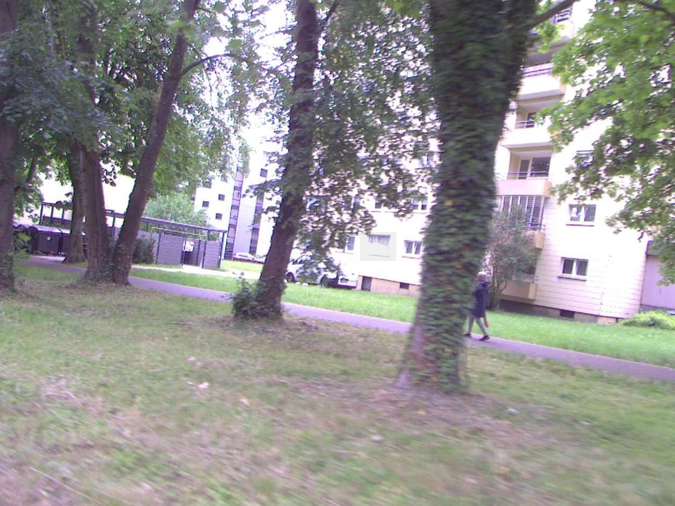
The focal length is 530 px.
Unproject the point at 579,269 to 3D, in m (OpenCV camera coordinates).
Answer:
(12.16, 0.79, 25.42)

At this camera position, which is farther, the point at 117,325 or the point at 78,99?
the point at 78,99

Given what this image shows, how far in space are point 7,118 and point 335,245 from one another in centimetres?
664

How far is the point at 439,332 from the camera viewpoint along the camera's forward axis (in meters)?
5.62

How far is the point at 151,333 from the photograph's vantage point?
8.88 m

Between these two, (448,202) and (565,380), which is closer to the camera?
(448,202)

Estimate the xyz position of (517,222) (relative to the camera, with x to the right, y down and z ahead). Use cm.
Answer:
(878, -144, 2496)

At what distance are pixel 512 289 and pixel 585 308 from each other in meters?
3.75

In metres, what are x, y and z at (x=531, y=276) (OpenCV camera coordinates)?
(10.65, 1.24, 27.91)

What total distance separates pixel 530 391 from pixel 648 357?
859cm

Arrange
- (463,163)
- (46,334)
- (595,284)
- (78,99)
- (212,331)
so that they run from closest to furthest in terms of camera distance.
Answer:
(463,163) < (46,334) < (212,331) < (78,99) < (595,284)

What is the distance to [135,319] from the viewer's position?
33.4 ft

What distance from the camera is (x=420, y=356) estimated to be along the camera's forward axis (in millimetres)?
5689

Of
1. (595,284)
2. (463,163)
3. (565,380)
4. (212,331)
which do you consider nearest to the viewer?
(463,163)

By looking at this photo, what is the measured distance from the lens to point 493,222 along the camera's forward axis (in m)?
5.68

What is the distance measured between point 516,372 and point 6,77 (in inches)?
401

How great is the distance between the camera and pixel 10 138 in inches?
428

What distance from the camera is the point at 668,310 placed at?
25983 millimetres

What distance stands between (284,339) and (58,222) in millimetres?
31722

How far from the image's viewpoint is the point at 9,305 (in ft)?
32.1

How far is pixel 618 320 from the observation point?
25.8m

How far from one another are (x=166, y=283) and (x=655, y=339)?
18.7m

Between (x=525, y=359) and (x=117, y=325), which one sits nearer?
(x=117, y=325)
